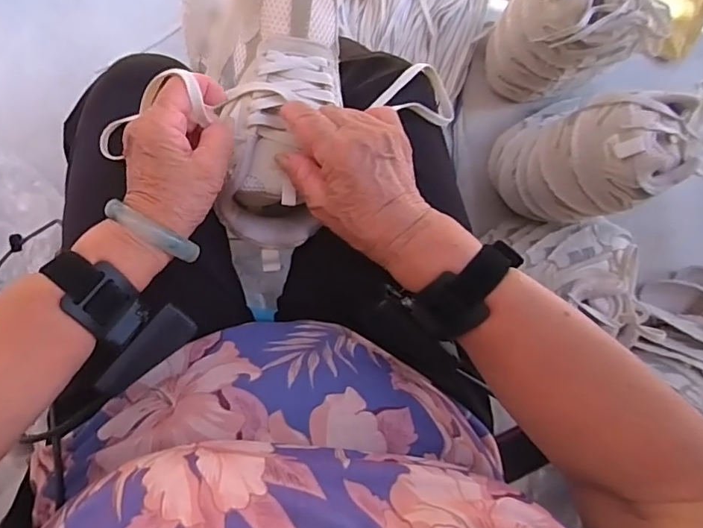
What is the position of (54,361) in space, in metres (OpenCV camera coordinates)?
(-0.167, 0.055, 0.257)

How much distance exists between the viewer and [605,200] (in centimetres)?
62.8

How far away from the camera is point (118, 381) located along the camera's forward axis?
0.296m

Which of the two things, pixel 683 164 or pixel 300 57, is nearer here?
pixel 300 57

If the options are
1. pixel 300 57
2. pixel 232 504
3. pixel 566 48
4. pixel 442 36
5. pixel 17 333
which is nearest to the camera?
pixel 232 504

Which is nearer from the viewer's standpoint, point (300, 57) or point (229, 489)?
point (229, 489)

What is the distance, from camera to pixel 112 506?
0.652 feet

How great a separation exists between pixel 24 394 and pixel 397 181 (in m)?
0.254

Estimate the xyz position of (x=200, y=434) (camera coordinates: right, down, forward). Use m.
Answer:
(-0.089, 0.098, 0.280)

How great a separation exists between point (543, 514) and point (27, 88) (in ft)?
2.680

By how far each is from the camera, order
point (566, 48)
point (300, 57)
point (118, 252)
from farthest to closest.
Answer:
1. point (566, 48)
2. point (300, 57)
3. point (118, 252)

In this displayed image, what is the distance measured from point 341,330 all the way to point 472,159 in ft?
1.881

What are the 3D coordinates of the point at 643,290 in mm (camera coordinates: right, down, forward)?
(518, 46, 994)

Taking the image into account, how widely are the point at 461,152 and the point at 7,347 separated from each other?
74.9 cm

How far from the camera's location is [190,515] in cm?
20.0

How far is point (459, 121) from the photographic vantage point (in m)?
0.841

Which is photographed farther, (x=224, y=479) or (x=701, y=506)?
(x=701, y=506)

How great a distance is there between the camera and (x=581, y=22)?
621 millimetres

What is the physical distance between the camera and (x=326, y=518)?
0.703 ft

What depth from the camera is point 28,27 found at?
67.1cm

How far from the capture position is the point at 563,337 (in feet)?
0.971

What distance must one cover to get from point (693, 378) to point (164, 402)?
2.732 feet
